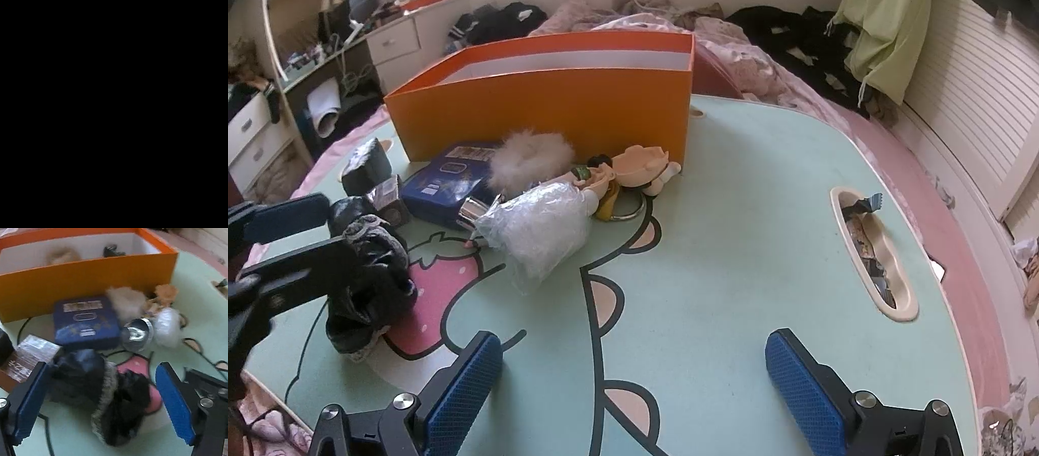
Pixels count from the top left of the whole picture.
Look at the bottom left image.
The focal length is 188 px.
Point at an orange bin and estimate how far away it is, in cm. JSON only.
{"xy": [78, 271], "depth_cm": 19.3}
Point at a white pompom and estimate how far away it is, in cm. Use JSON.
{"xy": [127, 302], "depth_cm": 20.3}
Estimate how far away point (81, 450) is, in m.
0.12
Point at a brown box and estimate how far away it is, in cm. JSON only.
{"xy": [25, 360], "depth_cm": 15.2}
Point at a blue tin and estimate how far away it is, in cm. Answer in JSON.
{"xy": [86, 323], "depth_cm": 18.6}
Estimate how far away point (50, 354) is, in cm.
15.9
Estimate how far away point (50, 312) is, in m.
0.22
